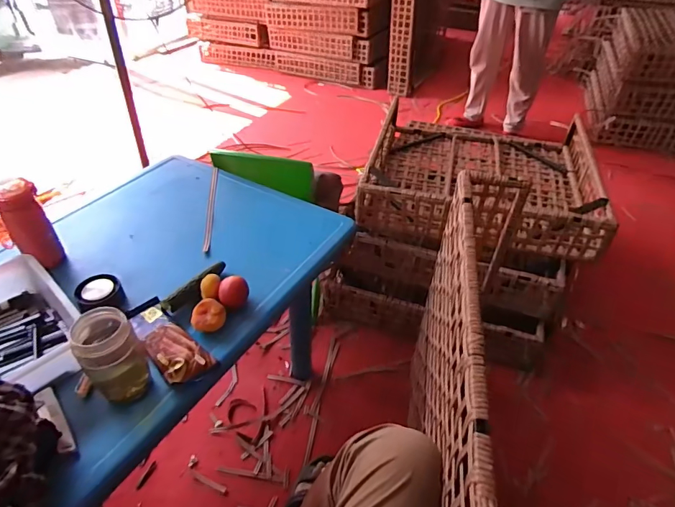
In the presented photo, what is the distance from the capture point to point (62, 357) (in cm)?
60.8

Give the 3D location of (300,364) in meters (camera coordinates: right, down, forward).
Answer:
(-0.097, 0.290, 1.132)

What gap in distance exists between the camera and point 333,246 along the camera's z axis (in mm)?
899

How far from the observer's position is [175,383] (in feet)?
2.039

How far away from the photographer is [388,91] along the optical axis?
2566 mm

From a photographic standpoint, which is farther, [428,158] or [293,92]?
[293,92]

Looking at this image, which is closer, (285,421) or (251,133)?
(285,421)

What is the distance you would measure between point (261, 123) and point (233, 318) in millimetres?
1686

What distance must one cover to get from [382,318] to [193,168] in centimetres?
66.8

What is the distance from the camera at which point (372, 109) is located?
237.0 centimetres

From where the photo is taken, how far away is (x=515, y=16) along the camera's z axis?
1828 millimetres

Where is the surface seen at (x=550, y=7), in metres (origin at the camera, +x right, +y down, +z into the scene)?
(0.849, -0.978, 1.761)

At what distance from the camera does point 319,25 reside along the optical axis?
247.9cm

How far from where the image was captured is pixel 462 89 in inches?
106.38

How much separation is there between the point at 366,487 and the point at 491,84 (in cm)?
201.2

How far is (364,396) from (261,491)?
34.8cm

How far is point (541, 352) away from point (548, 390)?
4.13 inches

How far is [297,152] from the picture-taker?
6.684ft

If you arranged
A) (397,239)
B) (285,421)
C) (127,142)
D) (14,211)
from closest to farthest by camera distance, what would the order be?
(14,211), (285,421), (397,239), (127,142)

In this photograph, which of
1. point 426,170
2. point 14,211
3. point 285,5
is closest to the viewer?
point 14,211

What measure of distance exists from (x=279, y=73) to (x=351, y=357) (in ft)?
6.934

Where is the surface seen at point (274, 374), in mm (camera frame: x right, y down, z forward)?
(-176, 334, 1193)

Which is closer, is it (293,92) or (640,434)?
(640,434)
